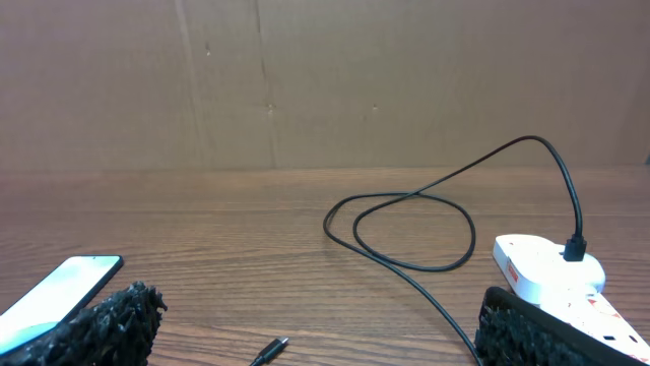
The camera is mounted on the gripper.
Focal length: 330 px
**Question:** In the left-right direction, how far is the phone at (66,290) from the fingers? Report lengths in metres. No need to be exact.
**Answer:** left by 0.28

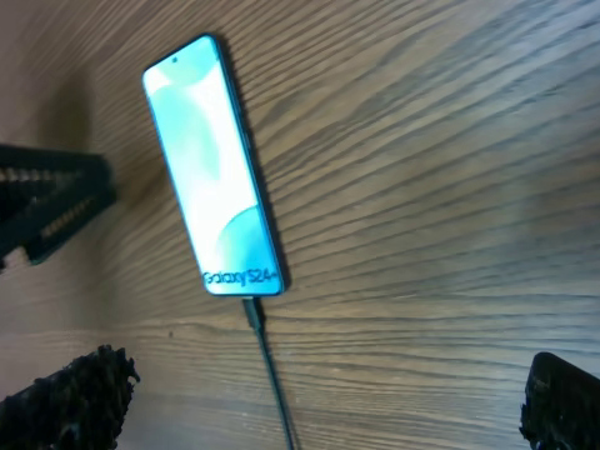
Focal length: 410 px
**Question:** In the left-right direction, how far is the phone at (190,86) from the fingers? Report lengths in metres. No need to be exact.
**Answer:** left by 0.09

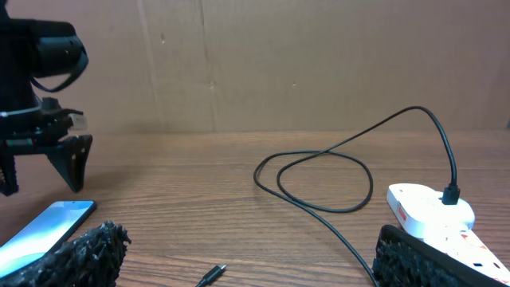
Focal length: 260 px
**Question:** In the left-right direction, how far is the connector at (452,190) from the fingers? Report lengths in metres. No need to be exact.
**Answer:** right by 0.21

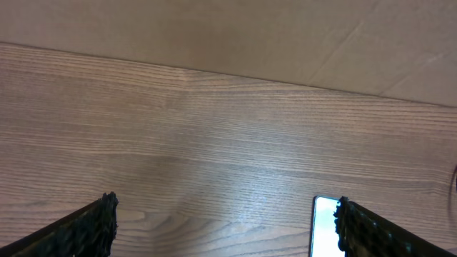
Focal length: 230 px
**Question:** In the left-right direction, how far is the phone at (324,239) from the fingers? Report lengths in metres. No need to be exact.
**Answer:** right by 0.15

